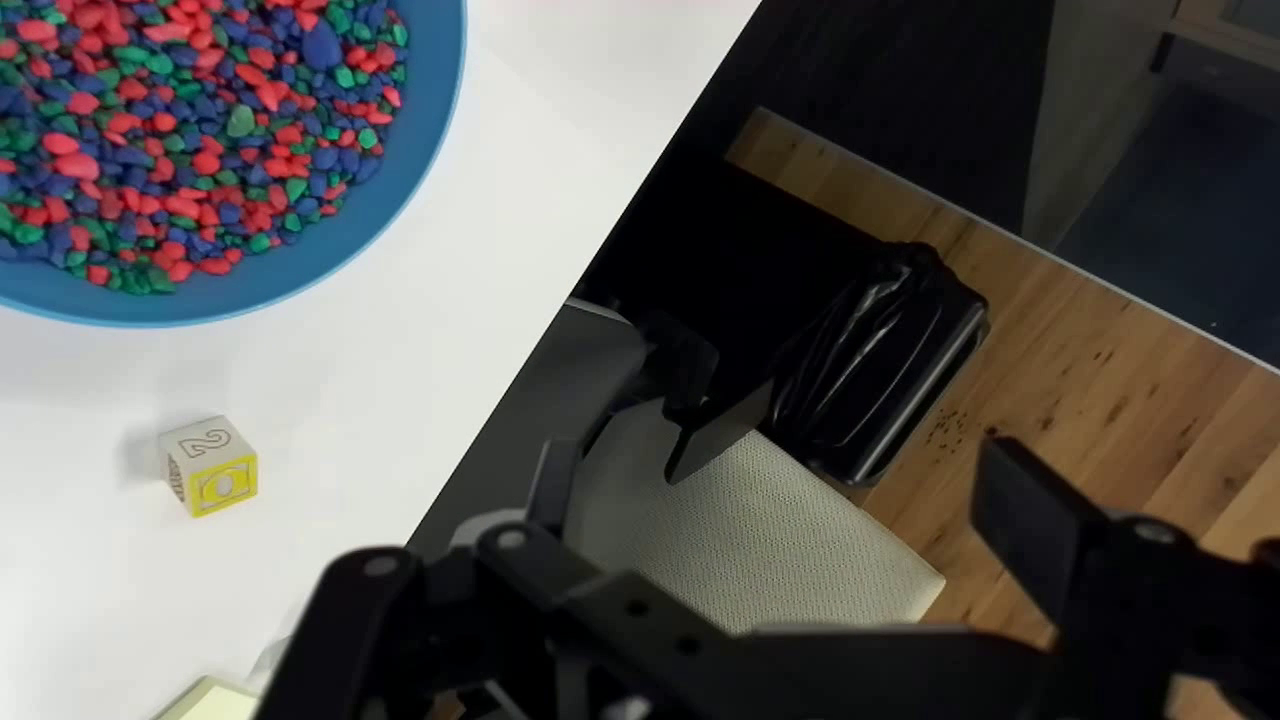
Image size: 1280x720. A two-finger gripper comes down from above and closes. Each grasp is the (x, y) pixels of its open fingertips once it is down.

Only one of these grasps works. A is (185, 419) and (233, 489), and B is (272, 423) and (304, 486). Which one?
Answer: A

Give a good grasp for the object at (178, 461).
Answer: [[140, 480], [258, 443]]

